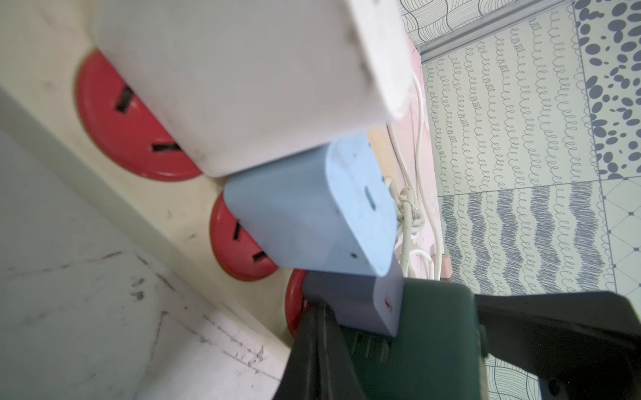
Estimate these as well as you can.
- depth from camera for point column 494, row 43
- 20.0 in
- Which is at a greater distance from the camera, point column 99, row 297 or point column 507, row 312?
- point column 507, row 312
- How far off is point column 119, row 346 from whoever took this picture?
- 2.9 in
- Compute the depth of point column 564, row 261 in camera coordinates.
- 18.5 in
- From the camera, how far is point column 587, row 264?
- 17.7 in
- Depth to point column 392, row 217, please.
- 2.9 in
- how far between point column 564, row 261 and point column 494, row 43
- 18.0 in
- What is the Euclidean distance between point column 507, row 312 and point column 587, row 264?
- 21.4 in
